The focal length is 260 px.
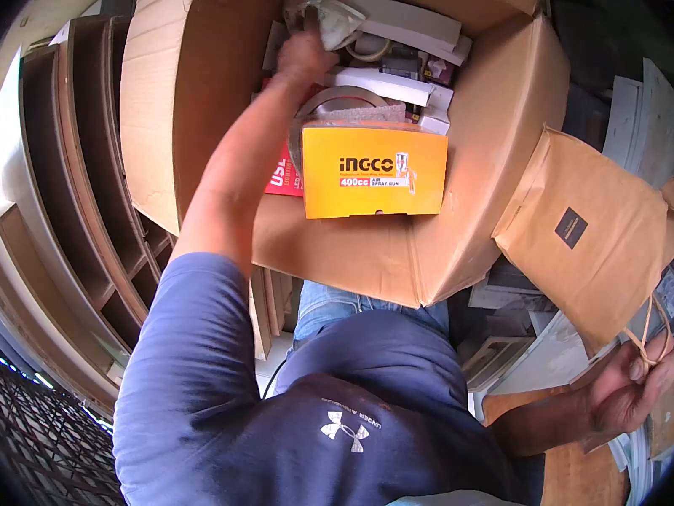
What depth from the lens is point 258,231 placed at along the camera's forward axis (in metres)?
0.407

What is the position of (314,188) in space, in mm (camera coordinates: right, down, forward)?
(-31, -87, 343)

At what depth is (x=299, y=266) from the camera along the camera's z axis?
364 millimetres

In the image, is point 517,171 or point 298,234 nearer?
point 517,171

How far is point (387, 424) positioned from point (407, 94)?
454mm

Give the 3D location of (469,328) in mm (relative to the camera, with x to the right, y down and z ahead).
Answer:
(931, 529, 1596)

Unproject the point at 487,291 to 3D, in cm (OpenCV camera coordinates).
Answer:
(57.6, 14.8, 86.2)

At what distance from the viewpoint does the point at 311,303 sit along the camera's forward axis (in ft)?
1.774

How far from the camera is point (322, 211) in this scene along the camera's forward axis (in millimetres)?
358

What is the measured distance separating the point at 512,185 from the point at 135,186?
59.0 cm

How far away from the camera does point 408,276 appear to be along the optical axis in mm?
406

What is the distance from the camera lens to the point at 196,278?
0.564 ft

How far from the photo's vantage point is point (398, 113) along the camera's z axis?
40.1cm

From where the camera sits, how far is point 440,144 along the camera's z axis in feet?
1.112

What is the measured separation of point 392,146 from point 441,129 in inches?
6.81

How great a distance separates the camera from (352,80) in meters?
0.388

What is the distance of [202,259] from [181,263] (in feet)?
0.062

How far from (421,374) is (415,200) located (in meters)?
0.248

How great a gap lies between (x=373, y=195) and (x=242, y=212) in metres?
0.189
